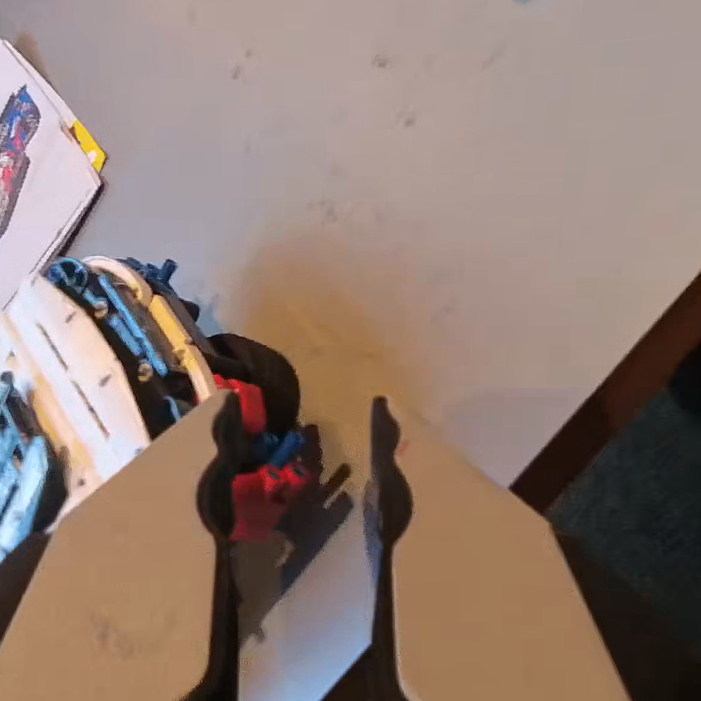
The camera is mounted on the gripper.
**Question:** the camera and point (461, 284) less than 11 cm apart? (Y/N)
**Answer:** N

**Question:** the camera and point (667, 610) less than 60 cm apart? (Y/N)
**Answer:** N

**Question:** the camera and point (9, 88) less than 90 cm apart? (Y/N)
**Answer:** Y

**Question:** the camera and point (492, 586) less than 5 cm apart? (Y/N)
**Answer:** N

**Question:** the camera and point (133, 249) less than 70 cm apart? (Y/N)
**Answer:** Y

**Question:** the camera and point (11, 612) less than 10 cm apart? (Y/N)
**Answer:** Y

